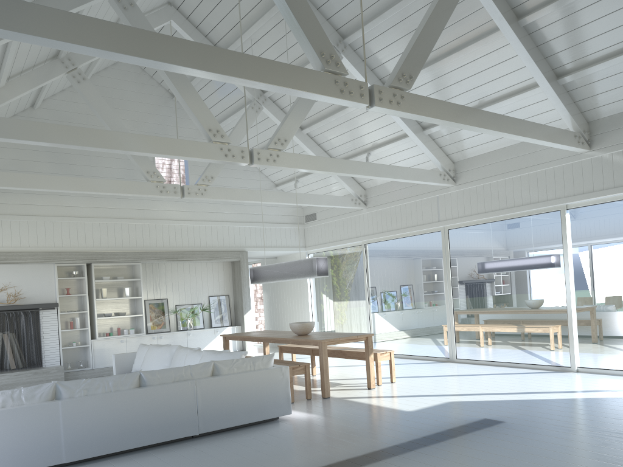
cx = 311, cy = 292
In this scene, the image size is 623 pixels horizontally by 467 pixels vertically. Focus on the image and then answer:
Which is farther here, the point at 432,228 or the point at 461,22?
the point at 432,228

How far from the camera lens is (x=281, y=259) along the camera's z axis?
13921 mm

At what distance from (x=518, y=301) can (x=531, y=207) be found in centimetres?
147

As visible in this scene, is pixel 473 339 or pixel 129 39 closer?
pixel 129 39

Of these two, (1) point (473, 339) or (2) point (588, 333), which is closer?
(2) point (588, 333)

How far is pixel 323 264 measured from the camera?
24.7 ft

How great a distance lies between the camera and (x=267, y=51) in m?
8.86

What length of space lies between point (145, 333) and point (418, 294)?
17.8 feet

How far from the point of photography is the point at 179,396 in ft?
16.8

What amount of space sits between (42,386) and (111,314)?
610 centimetres

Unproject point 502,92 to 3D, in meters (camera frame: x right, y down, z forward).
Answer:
(2.69, -2.82, 7.54)

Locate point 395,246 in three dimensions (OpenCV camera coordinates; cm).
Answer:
(166, -90, 1054)

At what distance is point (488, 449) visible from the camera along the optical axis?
4349mm

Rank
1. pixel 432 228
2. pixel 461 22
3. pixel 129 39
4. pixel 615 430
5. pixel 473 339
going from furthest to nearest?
pixel 432 228 → pixel 473 339 → pixel 461 22 → pixel 615 430 → pixel 129 39

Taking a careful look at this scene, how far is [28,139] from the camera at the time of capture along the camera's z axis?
5428 millimetres

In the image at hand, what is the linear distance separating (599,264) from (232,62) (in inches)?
228

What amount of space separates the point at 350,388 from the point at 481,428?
2714mm

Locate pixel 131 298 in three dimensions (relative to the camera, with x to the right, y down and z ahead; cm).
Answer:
(-355, 12, 1058)

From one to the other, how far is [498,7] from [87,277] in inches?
330

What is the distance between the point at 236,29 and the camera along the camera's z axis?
873cm

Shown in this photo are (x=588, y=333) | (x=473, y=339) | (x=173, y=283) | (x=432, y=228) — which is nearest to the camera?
(x=588, y=333)

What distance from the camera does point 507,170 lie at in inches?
331

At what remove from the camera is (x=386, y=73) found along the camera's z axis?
8.16 meters
